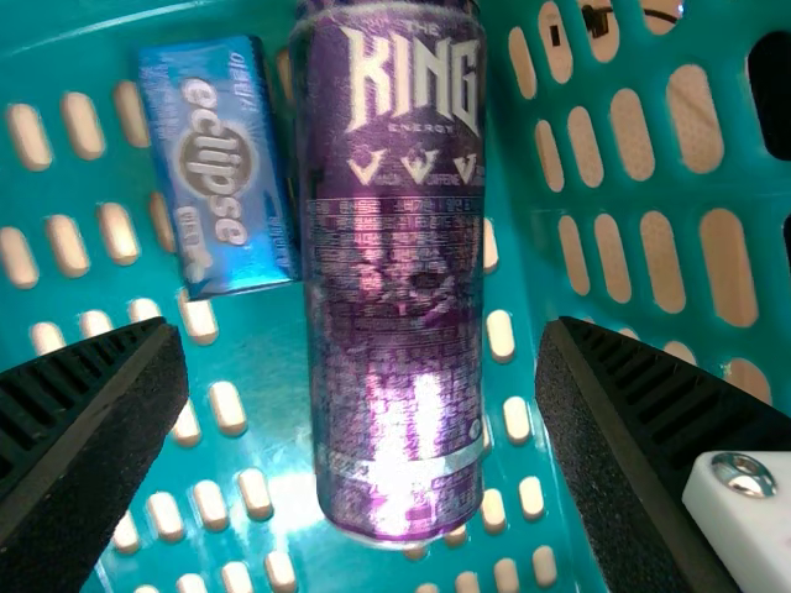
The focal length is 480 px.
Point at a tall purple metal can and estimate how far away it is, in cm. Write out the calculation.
Location: (396, 284)
Endpoints: (303, 273), (481, 272)
Size in the image = sqrt((481 - 303)^2 + (273 - 272)^2) = 178 px
Real size: about 4.8 cm
Distance from the camera = focal length * real size / size in the image = 480 * 4.8 / 178 = 12.9 cm
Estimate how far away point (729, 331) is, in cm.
10.4
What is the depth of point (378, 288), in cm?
12.0
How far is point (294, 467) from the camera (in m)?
0.19
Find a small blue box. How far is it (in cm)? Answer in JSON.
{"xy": [218, 166], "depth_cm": 14.5}
